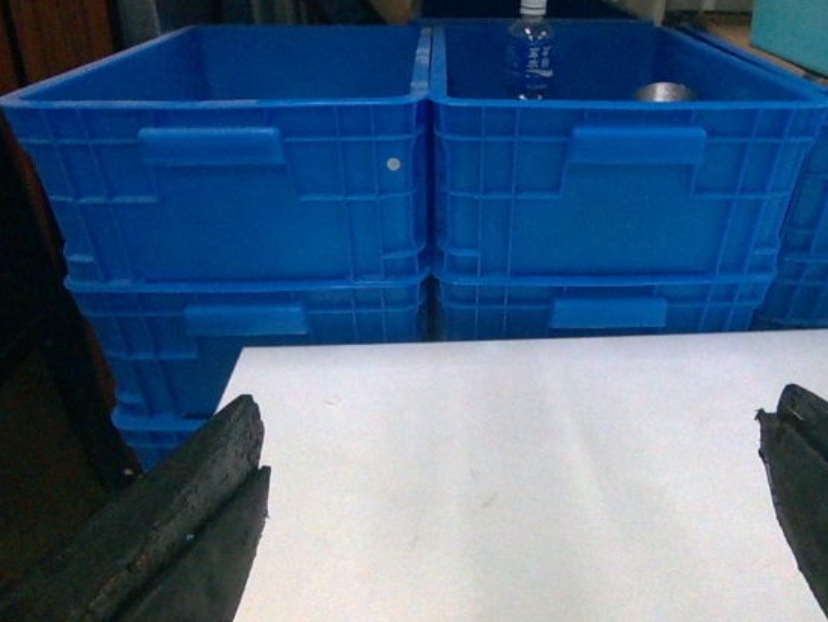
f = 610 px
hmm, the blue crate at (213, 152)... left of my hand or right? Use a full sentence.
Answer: The blue crate at (213, 152) is positioned to the gripper's left.
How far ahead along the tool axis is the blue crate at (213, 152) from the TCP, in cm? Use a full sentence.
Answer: The blue crate at (213, 152) lies ahead of the gripper tips, along the gripper axis, by 35.3 cm.
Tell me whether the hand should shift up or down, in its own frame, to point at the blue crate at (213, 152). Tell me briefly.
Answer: It's down in the gripper's frame.
